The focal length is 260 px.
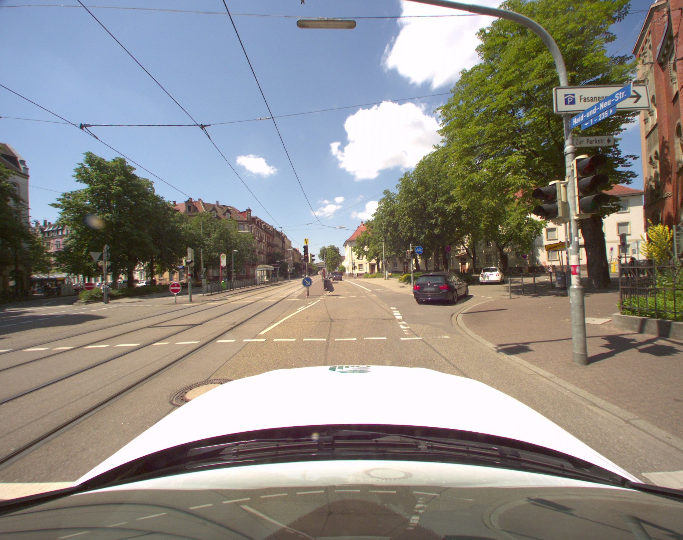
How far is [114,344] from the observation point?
20.1 feet

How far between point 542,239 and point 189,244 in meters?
49.3

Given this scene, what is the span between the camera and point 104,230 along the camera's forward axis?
76.3ft

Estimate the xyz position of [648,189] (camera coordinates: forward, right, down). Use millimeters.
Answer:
(18253, 21581, -5581)

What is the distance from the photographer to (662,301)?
583 centimetres

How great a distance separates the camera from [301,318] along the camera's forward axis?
856 cm

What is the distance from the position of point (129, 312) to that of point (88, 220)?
52.6 feet

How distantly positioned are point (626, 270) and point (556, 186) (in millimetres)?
3225

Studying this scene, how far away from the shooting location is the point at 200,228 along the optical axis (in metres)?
37.5

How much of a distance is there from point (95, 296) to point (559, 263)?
53238 mm

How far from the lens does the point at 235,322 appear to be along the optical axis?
8.50 m

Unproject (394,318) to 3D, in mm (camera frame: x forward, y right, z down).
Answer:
(8545, 1605, 1632)

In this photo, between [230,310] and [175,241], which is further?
[175,241]

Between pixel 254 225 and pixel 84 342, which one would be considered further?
pixel 254 225

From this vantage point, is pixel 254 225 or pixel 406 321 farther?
pixel 254 225

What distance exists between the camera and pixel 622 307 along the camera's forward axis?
5.48 m

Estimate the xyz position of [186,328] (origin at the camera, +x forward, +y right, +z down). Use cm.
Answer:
(781, -488, 179)

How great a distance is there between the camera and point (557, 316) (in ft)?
23.4

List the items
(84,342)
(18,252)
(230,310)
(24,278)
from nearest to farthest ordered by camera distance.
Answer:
1. (84,342)
2. (230,310)
3. (18,252)
4. (24,278)

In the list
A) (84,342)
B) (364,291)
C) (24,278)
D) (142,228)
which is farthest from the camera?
(24,278)

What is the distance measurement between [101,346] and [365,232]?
60207mm

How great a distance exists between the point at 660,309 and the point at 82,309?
24.8 metres

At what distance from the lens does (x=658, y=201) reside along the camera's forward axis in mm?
16649
